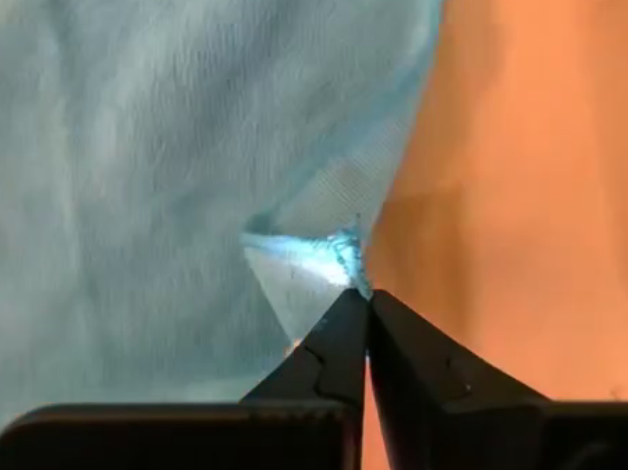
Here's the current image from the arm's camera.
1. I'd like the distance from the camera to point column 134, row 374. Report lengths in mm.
167 millimetres.
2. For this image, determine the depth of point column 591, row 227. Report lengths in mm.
153 millimetres.
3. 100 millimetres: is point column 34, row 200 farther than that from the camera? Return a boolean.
True
